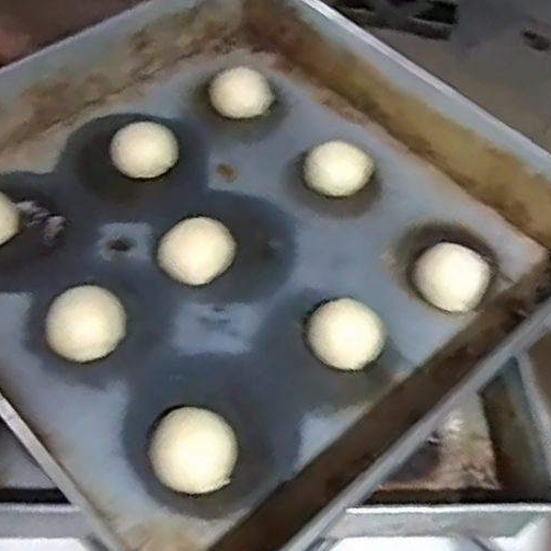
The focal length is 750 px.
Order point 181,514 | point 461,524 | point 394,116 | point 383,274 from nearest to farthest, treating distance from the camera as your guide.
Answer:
point 181,514, point 461,524, point 383,274, point 394,116

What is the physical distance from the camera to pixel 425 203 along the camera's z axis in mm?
619

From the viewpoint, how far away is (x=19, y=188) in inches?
23.05

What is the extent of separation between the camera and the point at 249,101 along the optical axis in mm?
648

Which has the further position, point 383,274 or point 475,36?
point 475,36

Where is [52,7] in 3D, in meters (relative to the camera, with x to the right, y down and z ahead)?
(-0.291, -0.350, 0.952)

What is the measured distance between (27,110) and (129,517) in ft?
1.110

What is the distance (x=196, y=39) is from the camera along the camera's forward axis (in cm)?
69.0

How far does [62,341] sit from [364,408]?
0.666ft

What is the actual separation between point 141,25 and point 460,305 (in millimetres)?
348

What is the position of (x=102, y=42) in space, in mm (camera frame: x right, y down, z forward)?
(-143, -193, 607)

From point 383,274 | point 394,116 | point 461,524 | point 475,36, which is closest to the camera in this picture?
point 461,524

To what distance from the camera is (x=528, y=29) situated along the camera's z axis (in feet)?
7.857

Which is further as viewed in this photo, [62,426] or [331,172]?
[331,172]

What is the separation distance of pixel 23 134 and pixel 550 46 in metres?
2.198

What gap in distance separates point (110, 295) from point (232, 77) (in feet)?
0.806

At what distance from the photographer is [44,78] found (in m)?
0.587

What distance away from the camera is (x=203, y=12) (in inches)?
26.76

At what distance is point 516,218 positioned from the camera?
0.599m

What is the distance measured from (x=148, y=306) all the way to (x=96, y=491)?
13.7 cm

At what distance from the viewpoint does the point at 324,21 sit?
0.640 m

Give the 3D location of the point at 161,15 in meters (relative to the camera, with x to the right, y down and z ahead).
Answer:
(-0.099, -0.225, 0.639)

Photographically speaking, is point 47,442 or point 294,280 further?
point 294,280
